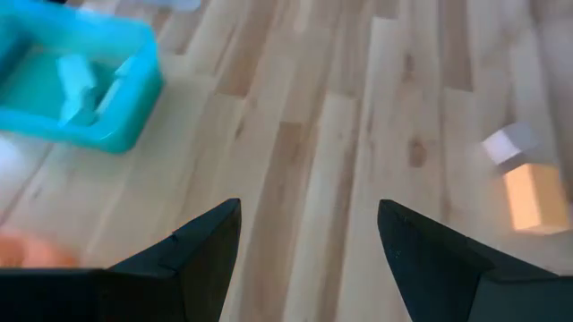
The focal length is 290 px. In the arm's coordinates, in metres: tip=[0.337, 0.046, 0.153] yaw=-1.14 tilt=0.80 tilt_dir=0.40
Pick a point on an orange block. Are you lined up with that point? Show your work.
Orange block: pixel (530, 197)
Spot straight below the gripper: (295, 267)
Offset right in the picture ≈ 0.221 m
Offset up in the picture ≈ 0.059 m
Picture right, in the arm's axes = (cos(yaw), sin(yaw)) = (cos(-1.14), sin(-1.14)) = (0.418, -0.909)
Picture up, in the arm's axes = (-sin(yaw), cos(yaw)) = (0.909, 0.418)
Move = offset right × picture right + offset up × picture up = 0.221 × (0.418, -0.909) + 0.059 × (0.909, 0.418) = (0.146, -0.176) m
Goal = tip + move = (0.337, 0.046) + (0.146, -0.176) = (0.483, -0.130) m
Distance to move = √(0.146² + (-0.176)²) = 0.229 m
Lined up (within 0.02 m)? 0.229 ≥ 0.02, so no
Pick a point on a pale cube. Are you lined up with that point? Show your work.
Pale cube: pixel (508, 144)
Spot straight below the gripper: (295, 267)
Offset right in the picture ≈ 0.215 m
Offset up in the picture ≈ 0.113 m
Picture right, in the arm's axes = (cos(yaw), sin(yaw)) = (cos(-1.14), sin(-1.14)) = (0.418, -0.909)
Picture up, in the arm's axes = (-sin(yaw), cos(yaw)) = (0.909, 0.418)
Move = offset right × picture right + offset up × picture up = 0.215 × (0.418, -0.909) + 0.113 × (0.909, 0.418) = (0.193, -0.148) m
Goal = tip + move = (0.337, 0.046) + (0.193, -0.148) = (0.530, -0.102) m
Distance to move = √(0.193² + (-0.148)²) = 0.243 m
Lined up (within 0.02 m)? 0.243 ≥ 0.02, so no
